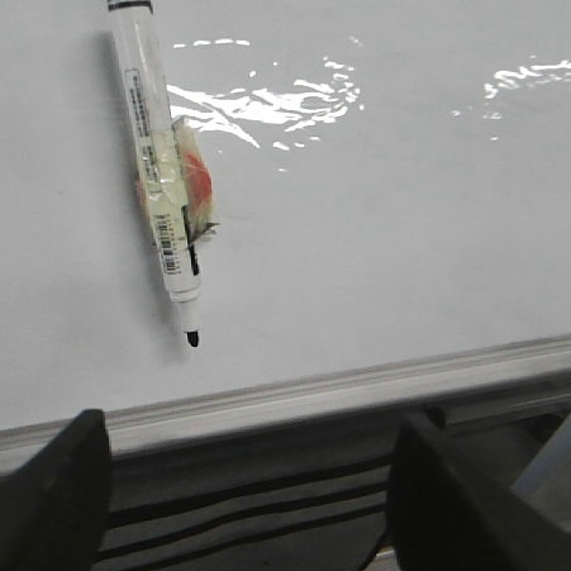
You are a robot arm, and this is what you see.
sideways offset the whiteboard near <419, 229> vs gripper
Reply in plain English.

Laterally, the whiteboard near <419, 229> lies away from the gripper tips by 7.8 centimetres to the right.

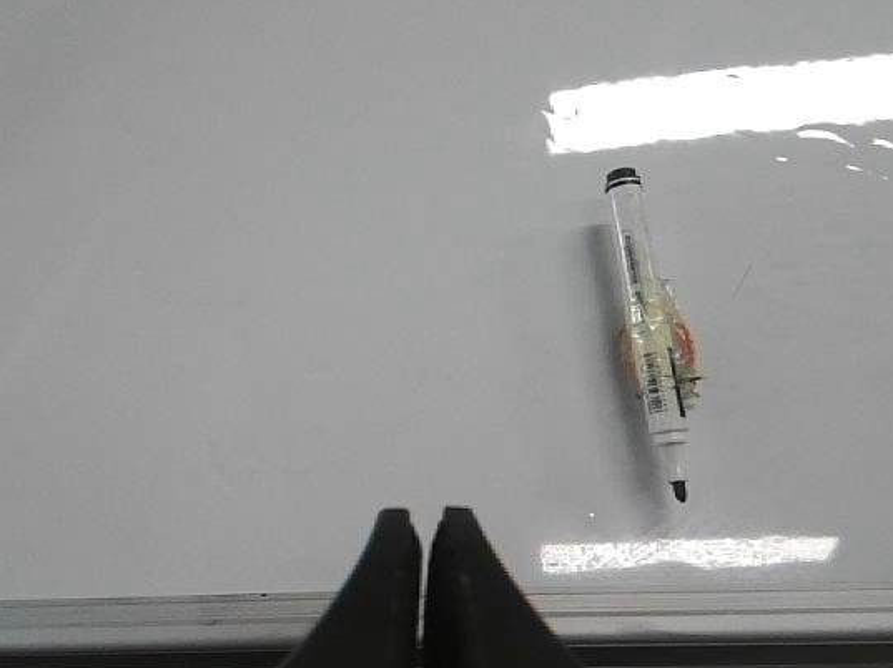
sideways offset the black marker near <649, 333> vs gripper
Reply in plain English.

Laterally, the black marker near <649, 333> lies away from the gripper tips by 9.1 centimetres to the right.

